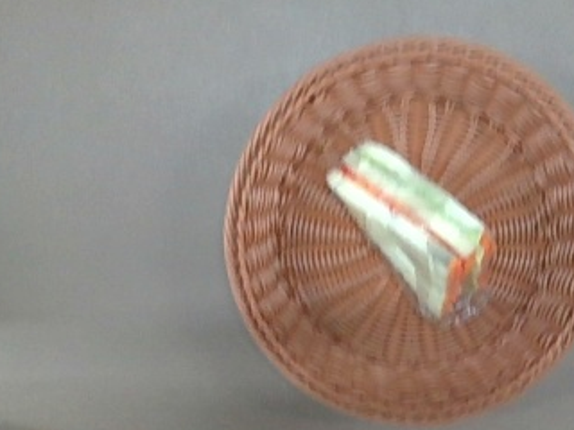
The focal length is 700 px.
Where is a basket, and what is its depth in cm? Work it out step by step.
Pixel: (302, 312)
Edge pixels: (388, 419), (446, 40)
Size in the image = sqrt((446 - 388)^2 + (419 - 40)^2) = 383 px
Physical size: about 28.9 cm
Depth = focal length * physical size / size in the image = 700 * 28.9 / 383 = 52.8 cm
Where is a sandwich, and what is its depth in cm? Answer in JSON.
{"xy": [408, 224], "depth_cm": 48.0}
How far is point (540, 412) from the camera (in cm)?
61.1
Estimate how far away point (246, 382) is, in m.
0.608
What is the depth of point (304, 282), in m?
0.577
